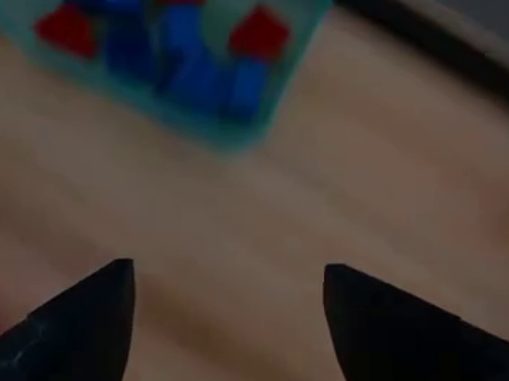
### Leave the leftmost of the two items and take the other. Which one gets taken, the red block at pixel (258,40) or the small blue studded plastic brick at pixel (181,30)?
the red block

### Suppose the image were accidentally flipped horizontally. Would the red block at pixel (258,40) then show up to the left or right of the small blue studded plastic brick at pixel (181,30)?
left

